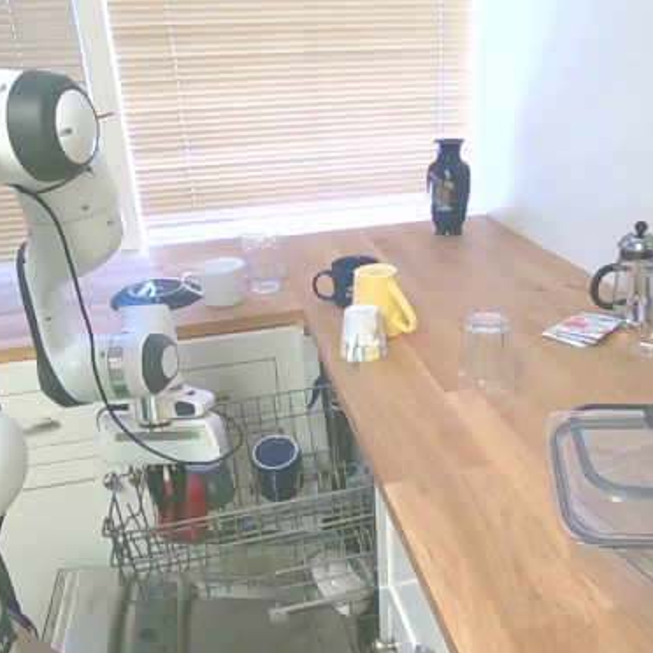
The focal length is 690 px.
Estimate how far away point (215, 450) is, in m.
1.05
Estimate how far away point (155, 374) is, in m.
0.94
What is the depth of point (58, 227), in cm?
77.4
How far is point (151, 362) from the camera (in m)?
0.93
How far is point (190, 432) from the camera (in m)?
1.06
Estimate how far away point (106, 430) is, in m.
1.08
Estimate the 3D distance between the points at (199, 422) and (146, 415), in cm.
7.9
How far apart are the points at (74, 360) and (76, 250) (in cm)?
19.5
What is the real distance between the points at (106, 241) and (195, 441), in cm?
37.6
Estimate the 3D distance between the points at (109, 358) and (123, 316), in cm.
9.7
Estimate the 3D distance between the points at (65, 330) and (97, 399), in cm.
10.3
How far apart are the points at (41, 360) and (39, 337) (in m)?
0.04
